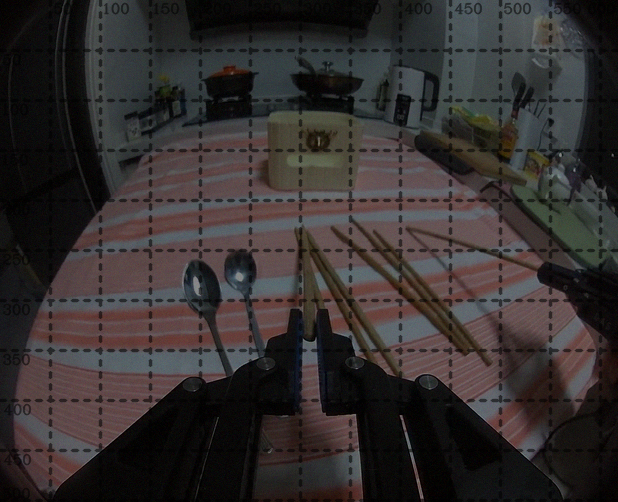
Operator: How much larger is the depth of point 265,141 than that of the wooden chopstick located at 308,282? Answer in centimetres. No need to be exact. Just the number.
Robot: 38
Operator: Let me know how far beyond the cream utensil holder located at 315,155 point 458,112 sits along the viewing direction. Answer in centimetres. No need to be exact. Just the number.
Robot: 34
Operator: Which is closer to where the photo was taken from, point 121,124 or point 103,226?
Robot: point 103,226
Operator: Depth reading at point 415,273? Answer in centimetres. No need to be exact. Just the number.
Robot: 27
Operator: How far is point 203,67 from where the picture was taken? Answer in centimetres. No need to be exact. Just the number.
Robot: 86
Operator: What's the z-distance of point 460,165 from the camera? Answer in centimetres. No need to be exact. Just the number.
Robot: 47
